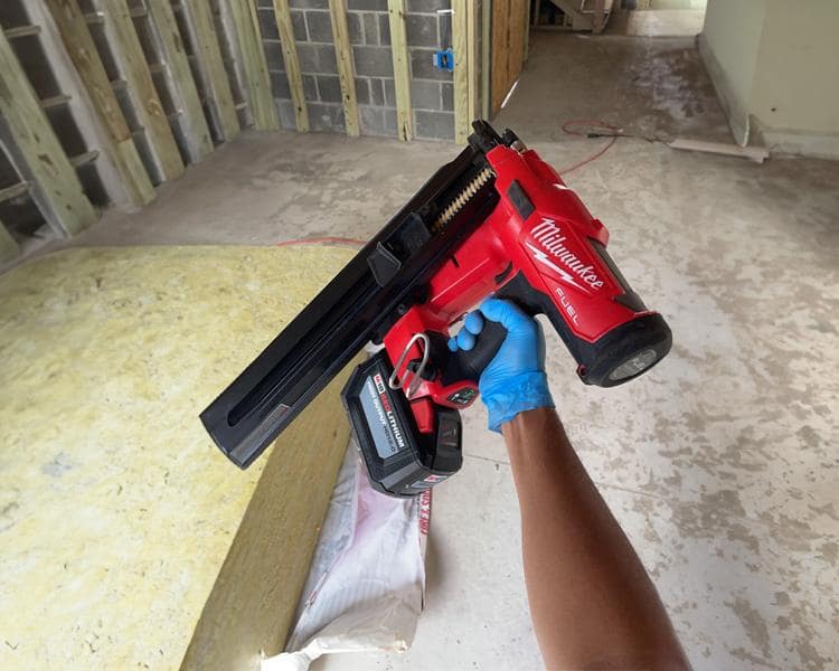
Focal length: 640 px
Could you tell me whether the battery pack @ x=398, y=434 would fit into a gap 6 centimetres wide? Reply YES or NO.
NO
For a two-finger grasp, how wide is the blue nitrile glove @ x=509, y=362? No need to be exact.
9 centimetres
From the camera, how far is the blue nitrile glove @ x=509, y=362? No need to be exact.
62 centimetres
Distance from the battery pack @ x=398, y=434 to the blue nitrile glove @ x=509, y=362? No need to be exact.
13 centimetres
